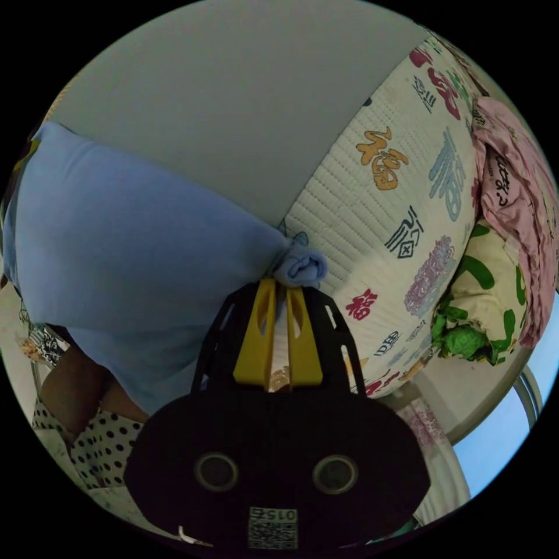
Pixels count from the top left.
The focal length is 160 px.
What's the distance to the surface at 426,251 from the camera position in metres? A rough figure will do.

The camera is separated from the surface at 426,251 by 0.21 m.

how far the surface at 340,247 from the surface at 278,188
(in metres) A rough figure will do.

From the surface at 340,247 to the surface at 278,188 it is 0.09 m.

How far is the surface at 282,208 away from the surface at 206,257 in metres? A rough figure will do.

In the real scene, the surface at 282,208 and the surface at 206,257 are separated by 0.08 m, point to point.

